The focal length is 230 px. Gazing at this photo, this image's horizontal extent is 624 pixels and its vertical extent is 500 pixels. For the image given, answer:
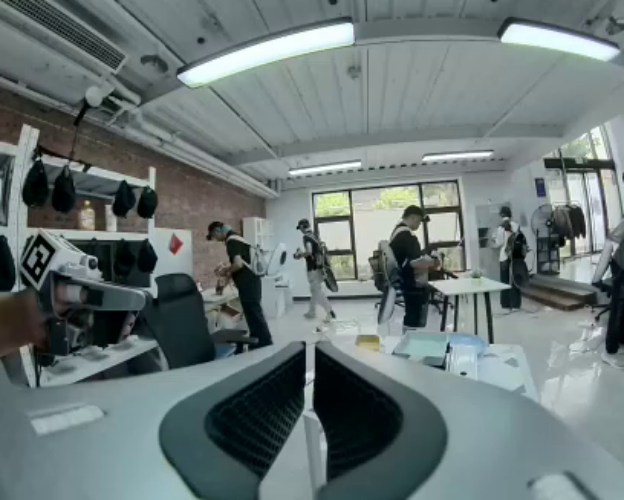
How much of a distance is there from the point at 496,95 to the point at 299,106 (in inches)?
93.48

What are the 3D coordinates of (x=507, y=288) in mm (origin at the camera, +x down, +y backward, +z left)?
(394, -1819, -1849)

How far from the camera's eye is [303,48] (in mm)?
1127

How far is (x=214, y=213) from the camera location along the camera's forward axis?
3578 millimetres

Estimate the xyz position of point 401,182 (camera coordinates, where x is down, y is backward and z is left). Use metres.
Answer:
(-1.437, -4.675, -1.932)

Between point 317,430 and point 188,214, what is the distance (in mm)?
3042

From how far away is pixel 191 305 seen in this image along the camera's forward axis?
1569mm

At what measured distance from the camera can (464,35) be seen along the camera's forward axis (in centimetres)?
104.0

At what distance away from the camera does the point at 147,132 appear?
186.3cm

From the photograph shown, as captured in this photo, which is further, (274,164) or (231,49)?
(274,164)

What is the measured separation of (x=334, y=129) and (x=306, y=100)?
810 mm

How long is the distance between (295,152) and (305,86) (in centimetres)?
137.0

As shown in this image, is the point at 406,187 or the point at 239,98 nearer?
the point at 239,98

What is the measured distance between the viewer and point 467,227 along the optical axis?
14.304 feet

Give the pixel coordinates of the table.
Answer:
[479, 363]

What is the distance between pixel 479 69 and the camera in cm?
158.6

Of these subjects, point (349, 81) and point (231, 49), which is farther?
point (349, 81)

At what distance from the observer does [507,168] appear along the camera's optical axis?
13.136ft
